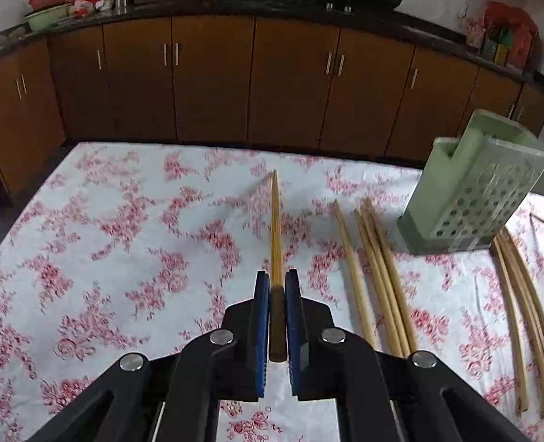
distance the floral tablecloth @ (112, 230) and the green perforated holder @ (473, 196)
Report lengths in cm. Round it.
About 34 cm, straight-line.
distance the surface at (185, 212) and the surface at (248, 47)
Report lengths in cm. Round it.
About 114 cm, straight-line.
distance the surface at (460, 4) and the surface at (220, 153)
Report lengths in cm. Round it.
About 211 cm, straight-line.
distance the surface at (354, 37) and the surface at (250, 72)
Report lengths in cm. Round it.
About 51 cm, straight-line.
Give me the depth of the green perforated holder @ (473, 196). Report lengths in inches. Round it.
Approximately 9 in.
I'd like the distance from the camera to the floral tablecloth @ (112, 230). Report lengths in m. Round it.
Roughly 0.26 m.
